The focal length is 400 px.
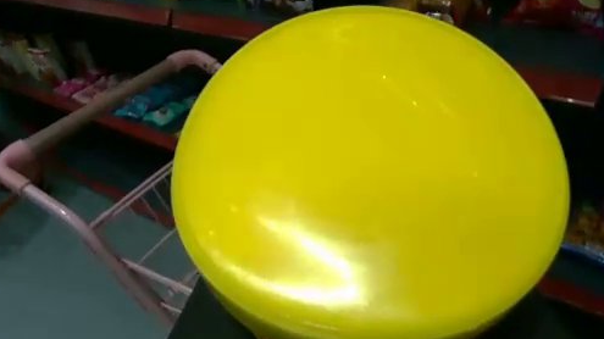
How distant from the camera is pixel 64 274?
1587mm

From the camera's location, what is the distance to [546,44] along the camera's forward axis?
63.2cm

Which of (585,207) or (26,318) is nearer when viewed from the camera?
(585,207)

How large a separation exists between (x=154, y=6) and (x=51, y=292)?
118.0cm

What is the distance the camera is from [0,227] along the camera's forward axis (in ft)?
5.996

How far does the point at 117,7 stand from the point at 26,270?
3.895 feet

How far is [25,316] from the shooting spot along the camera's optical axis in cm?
147.2

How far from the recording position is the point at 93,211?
182.2 cm

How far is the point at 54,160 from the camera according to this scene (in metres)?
2.018

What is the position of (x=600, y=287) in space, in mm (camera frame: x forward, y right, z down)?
(728, 580, 228)

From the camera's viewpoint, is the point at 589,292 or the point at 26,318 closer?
the point at 589,292

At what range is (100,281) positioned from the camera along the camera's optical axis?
1538 millimetres

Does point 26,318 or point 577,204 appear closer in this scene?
point 577,204

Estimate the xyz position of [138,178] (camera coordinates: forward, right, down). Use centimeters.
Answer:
(179.8, -72.3, 4.3)

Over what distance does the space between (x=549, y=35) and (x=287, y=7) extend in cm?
48.1

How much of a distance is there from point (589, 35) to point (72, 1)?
1244mm

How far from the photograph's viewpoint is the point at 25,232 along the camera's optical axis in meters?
1.781
